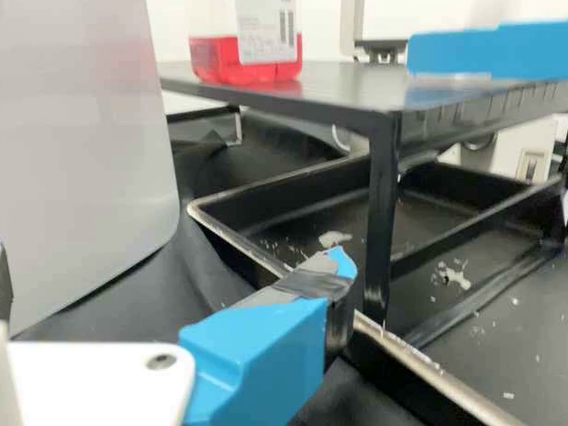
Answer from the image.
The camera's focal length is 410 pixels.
point-to-point distance pixel x=77, y=74–the black tray near x=295, y=224: 22.3cm.
depth gap pixel x=529, y=162 vs pixel x=77, y=74: 20.1cm.
pixel x=395, y=392 depth value: 20.5cm.
the black tray near x=295, y=224 depth from viewpoint: 40.6cm.
